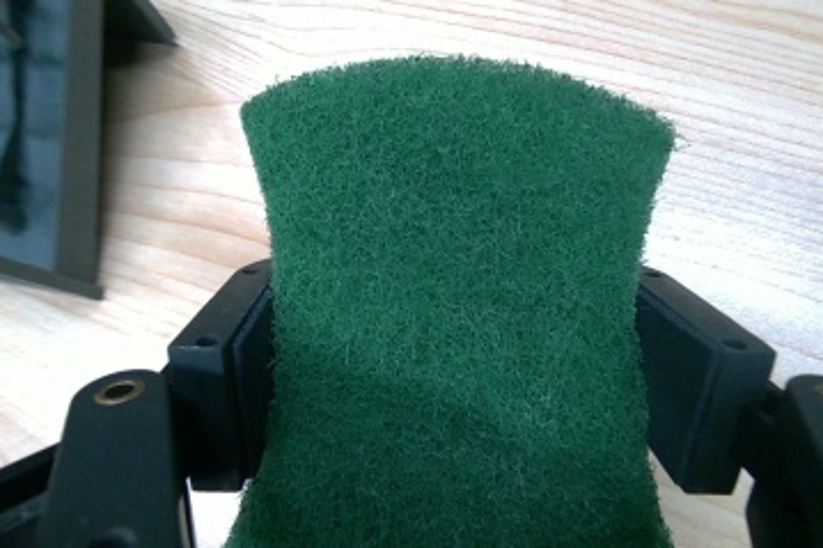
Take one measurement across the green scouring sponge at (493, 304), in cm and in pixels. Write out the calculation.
Actual span ≈ 5.5 cm
Endpoints: (275, 303), (632, 305)
Apparent span = √((632 - 275)² + (305 - 303)²) = 357 px
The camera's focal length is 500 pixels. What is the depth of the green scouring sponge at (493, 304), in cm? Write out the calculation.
Depth = focal length × actual span / apparent span = 500 × 5.5 / 357 = 7.7 cm
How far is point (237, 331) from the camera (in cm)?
6.9
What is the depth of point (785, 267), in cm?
13.4
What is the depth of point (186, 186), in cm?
16.1
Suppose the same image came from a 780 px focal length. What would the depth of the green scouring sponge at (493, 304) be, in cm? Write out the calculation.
Depth = focal length × actual span / apparent span = 780 × 5.5 / 357 = 12.0 cm
